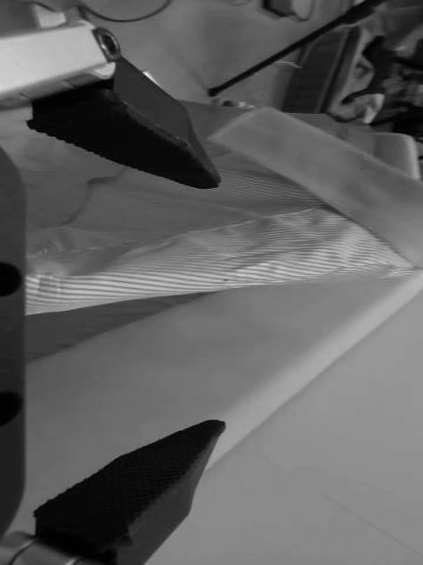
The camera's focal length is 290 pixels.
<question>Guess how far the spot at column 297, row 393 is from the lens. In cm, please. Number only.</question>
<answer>75.2</answer>
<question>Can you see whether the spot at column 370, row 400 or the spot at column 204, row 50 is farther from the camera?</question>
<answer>spot at column 204, row 50</answer>
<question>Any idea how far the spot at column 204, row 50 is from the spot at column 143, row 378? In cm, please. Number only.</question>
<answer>130.2</answer>
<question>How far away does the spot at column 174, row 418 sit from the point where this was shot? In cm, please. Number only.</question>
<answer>63.0</answer>
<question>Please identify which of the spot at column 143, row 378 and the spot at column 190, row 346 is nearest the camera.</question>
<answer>spot at column 143, row 378</answer>
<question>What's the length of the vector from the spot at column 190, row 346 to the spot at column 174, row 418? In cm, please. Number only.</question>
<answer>23.1</answer>
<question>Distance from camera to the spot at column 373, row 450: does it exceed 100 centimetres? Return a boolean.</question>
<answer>False</answer>
